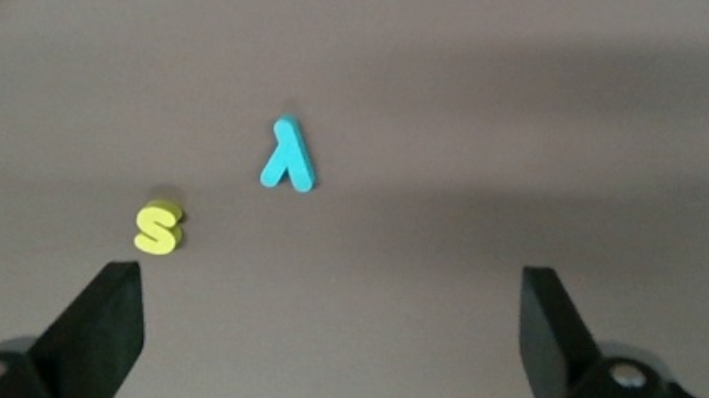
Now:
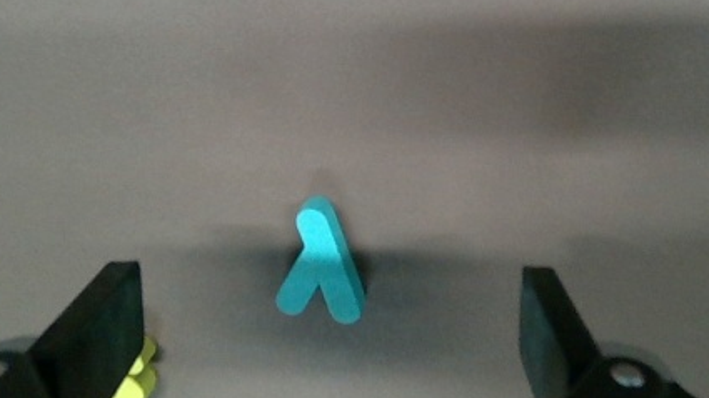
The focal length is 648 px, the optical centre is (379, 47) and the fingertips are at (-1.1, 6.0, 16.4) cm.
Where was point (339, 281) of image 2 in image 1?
[299, 165]
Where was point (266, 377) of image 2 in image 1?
[252, 229]
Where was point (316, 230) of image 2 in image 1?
[285, 134]
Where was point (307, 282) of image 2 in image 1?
[280, 165]
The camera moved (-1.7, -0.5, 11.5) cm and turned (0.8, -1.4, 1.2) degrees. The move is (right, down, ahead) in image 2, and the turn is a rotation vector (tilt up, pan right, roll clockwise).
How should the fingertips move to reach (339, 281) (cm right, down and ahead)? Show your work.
Same point in image 1: (299, 165)
Lens distortion: small
With the camera's turn undone = (299, 165) rotated by (-0.8, 1.4, -1.2) degrees = (317, 176)
Parallax in y = 176 - 281 = -105 px
Pixels from centre = 176 - 47 = 129 px
Depth = (focal length * move down - pixels from centre * move ahead) / parallax = (648 * (-0.5) - 129 * 11.5) / (-105) = (-324 - 1483.5) / (-105) = -1807.5 / (-105) = 17.2 cm
Right of the camera = (x - centre x) * depth / focal length = (339 - 379) * 17.2 / 648 = -1.1 cm
Down from the camera = (y - centre y) * depth / focal length = (281 - 47) * 17.2 / 648 = 6.2 cm
From the fingertips = (right, down, depth) - fingertips = (-1.1, 6.2, 17.2) - (-1.1, 6.0, 16.4) = (0.0, 0.2, 0.8) cm
Between the fingers? maybe
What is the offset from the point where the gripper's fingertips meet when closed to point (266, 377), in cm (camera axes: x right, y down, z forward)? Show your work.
Same point in image 1: (252, 229)
Lens distortion: small
With the camera's turn undone = (252, 229) rotated by (-0.8, 1.4, -1.2) degrees = (272, 240)
Parallax in y = 240 - 377 = -137 px
Pixels from centre = 240 - 47 = 193 px
Depth = (focal length * move down - pixels from centre * move ahead) / parallax = (648 * (-0.5) - 193 * 11.5) / (-137) = (-324 - 2219.5) / (-137) = -2543.5 / (-137) = 18.6 cm
Right of the camera = (x - centre x) * depth / focal length = (266 - 379) * 18.6 / 648 = -3.2 cm
Down from the camera = (y - centre y) * depth / focal length = (377 - 47) * 18.6 / 648 = 9.5 cm
From the fingertips = (right, down, depth) - fingertips = (-3.2, 9.5, 18.6) - (-1.1, 6.0, 16.4) = (-2.1, 3.5, 2.2) cm
Between the fingers? no
